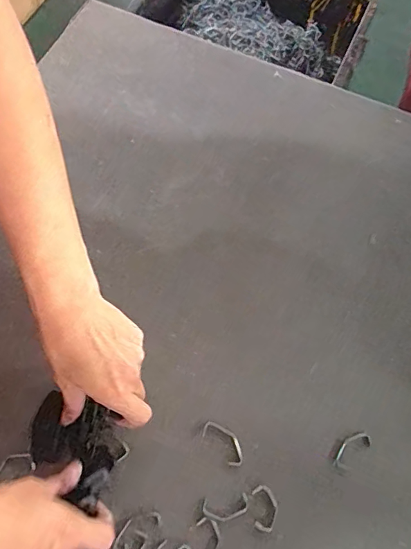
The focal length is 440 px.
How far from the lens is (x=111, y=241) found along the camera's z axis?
0.44 meters

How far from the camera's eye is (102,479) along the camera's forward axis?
0.35m

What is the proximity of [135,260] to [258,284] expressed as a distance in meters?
0.13

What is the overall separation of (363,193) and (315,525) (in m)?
0.32

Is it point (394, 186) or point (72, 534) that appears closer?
point (72, 534)

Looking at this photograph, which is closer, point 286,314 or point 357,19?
point 286,314

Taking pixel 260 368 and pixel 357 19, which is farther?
pixel 357 19

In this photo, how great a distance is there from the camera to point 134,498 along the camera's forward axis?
366 mm

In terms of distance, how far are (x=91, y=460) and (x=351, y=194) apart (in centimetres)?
36.5

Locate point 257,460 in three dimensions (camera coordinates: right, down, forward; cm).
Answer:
(4.4, 16.0, 37.5)

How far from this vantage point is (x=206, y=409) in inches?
15.43

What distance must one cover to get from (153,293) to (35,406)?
0.15 m

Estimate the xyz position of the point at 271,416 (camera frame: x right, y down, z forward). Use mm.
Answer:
(59, 126, 387)

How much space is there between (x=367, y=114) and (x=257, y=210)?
0.17 metres

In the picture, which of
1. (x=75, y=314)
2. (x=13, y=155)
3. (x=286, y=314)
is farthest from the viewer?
(x=286, y=314)

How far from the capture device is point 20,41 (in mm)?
268

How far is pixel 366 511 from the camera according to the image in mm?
361

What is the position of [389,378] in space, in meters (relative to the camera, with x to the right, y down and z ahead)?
(0.164, 0.093, 0.390)

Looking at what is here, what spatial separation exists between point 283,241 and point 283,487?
230 millimetres

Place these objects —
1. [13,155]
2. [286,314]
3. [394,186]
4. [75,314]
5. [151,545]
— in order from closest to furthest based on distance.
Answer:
[13,155], [75,314], [151,545], [286,314], [394,186]

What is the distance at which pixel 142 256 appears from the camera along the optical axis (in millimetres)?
441

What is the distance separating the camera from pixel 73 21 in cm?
55.5

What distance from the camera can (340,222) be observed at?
457 millimetres
